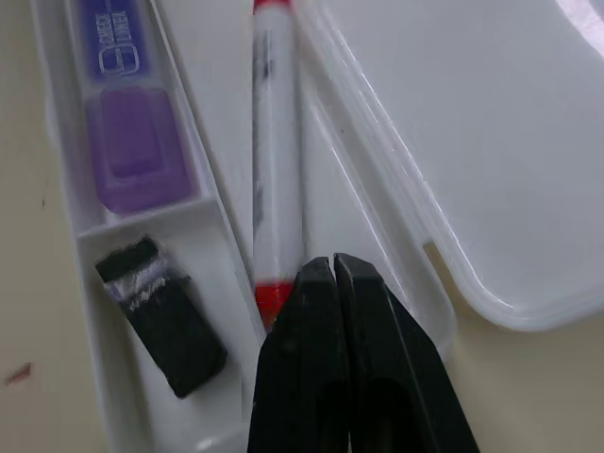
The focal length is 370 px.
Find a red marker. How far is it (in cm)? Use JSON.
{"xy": [277, 181], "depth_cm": 11.9}
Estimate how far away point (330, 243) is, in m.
0.115
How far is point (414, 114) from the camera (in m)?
0.134
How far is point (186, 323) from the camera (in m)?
0.100
